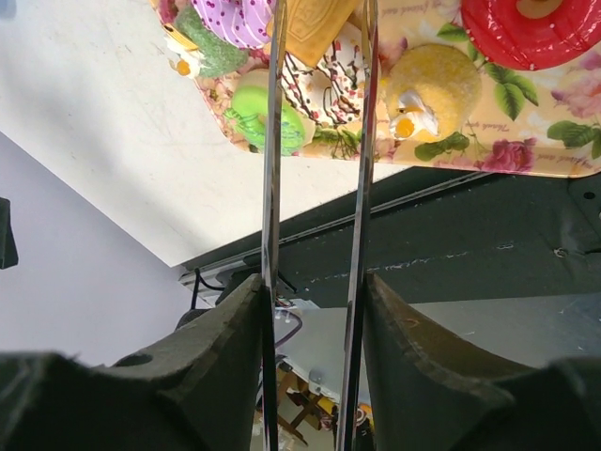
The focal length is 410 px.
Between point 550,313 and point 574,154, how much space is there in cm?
19.0

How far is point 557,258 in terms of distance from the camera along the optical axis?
0.271 meters

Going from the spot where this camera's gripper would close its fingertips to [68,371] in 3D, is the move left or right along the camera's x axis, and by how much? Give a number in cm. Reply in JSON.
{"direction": "left", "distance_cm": 2.4}

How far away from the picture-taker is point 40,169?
2.625ft

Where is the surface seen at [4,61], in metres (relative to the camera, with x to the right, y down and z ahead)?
(-0.378, -0.209, 0.530)

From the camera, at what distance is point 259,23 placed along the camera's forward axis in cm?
23.6

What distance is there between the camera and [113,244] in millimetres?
851

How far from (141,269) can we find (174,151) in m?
0.474

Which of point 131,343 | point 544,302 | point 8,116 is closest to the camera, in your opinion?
point 544,302

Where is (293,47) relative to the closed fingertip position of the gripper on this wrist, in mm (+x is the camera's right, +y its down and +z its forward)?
(-9, -117, 75)

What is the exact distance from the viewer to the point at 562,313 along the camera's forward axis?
0.965 feet

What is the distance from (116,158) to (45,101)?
0.115 metres

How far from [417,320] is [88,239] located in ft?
2.826

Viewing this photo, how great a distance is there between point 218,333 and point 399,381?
3.9cm

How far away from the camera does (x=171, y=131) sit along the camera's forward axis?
45.2cm

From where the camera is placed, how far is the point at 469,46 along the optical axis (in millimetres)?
217

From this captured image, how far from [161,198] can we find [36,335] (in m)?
0.393

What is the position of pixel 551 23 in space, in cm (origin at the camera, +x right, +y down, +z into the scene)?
(10.5, -8.5, 16.5)

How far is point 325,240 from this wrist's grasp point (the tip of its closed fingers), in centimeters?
31.8

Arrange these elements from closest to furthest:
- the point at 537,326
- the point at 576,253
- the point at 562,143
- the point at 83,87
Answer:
the point at 562,143, the point at 576,253, the point at 537,326, the point at 83,87

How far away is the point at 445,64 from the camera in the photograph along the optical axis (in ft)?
0.716

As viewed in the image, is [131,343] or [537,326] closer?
[537,326]

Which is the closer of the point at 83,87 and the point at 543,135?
the point at 543,135

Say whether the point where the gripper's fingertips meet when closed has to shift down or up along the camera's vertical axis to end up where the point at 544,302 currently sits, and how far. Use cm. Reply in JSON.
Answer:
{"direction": "down", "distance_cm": 4.9}

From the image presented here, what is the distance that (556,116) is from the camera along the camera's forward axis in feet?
0.729

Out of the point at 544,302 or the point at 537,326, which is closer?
the point at 544,302

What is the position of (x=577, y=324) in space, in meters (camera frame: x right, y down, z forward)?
(0.248, 0.089, 0.350)
